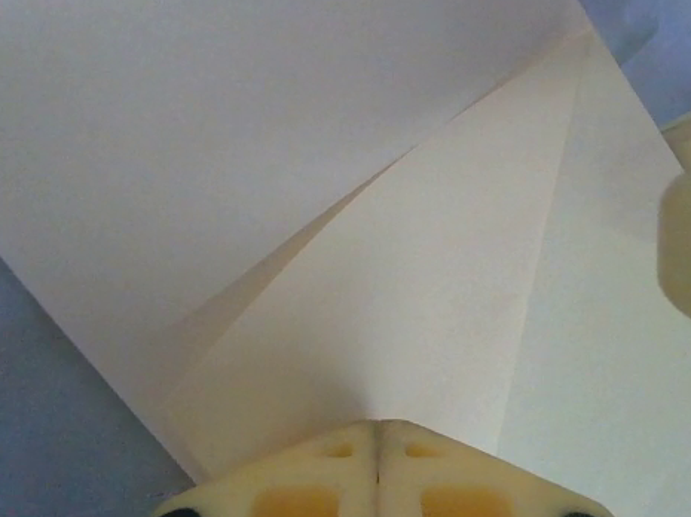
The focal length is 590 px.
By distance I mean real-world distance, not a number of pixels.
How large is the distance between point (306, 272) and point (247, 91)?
27mm

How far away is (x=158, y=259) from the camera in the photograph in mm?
74

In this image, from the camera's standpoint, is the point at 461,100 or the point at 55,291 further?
the point at 461,100

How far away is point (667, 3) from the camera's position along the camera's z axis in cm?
12.2

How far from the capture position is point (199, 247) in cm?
7.6

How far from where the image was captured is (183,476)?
0.265ft

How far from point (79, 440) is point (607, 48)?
0.373 feet

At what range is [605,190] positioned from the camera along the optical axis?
118 millimetres

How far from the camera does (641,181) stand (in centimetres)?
12.4

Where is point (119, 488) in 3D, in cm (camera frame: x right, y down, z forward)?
(-2.9, 2.9, 7.6)

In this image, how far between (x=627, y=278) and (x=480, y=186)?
0.050 metres

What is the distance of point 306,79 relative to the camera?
80mm

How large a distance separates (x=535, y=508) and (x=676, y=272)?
0.100ft

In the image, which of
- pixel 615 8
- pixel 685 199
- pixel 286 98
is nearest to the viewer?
pixel 685 199

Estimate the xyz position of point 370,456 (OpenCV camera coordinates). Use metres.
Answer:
(0.003, 0.026, 0.078)

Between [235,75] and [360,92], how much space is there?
19 millimetres

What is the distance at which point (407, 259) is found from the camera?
0.311 ft

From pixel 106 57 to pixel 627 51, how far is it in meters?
0.102

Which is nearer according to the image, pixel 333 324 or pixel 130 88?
pixel 130 88

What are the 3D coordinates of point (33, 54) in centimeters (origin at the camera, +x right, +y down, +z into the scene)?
(-3.4, -2.2, 6.3)

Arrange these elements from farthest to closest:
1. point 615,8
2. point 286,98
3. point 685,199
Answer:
point 615,8, point 286,98, point 685,199

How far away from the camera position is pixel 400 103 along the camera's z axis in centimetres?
8.9

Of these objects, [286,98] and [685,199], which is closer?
[685,199]
